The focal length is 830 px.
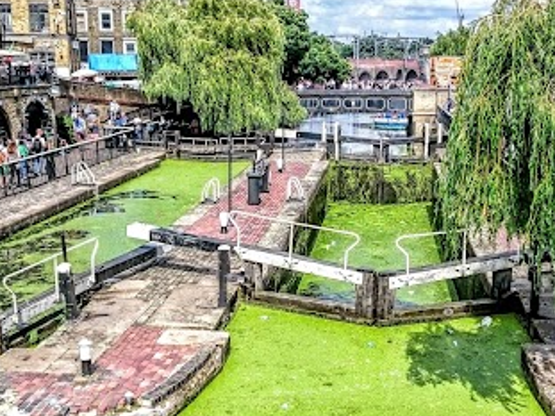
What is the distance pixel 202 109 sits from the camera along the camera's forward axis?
27.7 metres

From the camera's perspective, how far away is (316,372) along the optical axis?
31.5ft

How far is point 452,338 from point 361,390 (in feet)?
6.99

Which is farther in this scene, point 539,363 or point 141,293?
point 141,293

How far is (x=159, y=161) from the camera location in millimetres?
27283

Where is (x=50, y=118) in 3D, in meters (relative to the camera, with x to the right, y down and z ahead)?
(-8.54, -3.35, 31.77)

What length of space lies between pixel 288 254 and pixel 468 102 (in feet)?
14.9

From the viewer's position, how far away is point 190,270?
1328 cm

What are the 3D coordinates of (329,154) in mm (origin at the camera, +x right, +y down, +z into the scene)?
(1772, -1818, 28444)

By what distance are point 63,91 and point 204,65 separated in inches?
404

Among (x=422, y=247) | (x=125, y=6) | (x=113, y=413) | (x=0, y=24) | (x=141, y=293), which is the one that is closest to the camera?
(x=113, y=413)

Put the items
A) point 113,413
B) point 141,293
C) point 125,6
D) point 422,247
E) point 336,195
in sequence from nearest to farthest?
point 113,413 < point 141,293 < point 422,247 < point 336,195 < point 125,6

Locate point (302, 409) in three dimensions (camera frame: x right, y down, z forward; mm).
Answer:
(261, 2104, 8569)

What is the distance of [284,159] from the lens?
2527 cm

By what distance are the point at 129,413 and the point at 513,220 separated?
13.7 ft

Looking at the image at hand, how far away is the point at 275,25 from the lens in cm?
2788

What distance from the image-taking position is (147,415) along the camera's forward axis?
7924 mm

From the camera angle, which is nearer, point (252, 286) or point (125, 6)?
point (252, 286)

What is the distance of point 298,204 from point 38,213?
574 cm

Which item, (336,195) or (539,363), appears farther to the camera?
(336,195)

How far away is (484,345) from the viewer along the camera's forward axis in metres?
10.4

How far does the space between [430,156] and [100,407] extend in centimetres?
2241

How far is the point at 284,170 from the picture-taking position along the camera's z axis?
24.4m
